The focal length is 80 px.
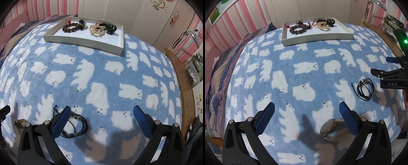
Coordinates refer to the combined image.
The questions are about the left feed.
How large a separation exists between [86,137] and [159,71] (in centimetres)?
35.6

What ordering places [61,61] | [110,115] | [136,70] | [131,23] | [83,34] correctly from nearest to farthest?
[110,115] < [61,61] < [136,70] < [83,34] < [131,23]

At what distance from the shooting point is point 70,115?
0.102 meters

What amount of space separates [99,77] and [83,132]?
144 mm

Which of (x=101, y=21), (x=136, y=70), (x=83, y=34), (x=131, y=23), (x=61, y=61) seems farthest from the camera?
(x=131, y=23)

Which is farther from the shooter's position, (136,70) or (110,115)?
(136,70)

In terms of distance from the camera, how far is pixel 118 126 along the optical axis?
16.1 cm

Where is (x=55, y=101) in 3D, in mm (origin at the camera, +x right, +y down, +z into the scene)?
(-111, 42, 160)

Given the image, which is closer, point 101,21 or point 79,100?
point 79,100

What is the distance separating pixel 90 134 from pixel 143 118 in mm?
122

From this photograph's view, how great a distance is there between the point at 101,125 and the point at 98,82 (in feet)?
0.354

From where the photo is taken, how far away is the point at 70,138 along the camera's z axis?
0.430ft

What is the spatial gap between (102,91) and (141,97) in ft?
0.377

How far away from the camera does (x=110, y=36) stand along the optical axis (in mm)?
310

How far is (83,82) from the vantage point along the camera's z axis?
196 millimetres

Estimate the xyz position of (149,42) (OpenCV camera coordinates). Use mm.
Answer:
(709, -615, 890)

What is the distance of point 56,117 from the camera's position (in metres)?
0.075

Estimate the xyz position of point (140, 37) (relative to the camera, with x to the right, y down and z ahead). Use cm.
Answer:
(56.2, -66.8, 88.3)

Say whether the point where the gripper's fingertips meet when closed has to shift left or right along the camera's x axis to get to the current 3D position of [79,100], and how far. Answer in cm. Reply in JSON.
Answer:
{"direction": "left", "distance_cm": 5.2}

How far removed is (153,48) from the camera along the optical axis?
1.137ft

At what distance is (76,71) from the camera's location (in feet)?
0.670

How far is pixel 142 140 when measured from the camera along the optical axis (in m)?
0.149

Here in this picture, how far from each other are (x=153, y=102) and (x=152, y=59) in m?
0.202

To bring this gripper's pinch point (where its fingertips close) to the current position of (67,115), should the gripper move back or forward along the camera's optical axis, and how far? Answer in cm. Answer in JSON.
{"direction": "back", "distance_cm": 3.6}

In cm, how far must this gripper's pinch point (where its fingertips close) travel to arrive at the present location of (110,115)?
6.0

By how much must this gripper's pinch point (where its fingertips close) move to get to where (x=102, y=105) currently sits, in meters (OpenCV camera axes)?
(0.002, 0.016, 0.049)

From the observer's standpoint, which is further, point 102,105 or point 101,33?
point 101,33
